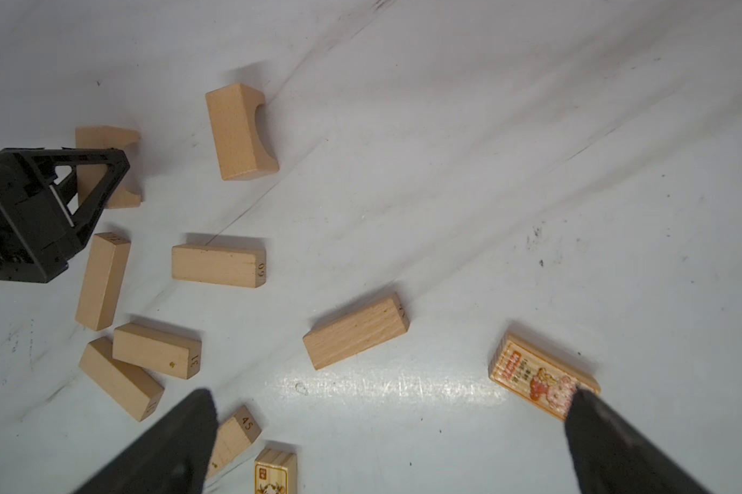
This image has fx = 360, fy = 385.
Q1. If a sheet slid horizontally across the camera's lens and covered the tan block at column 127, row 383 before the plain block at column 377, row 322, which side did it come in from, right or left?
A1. left

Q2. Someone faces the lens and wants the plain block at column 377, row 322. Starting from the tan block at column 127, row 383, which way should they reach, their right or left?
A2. left

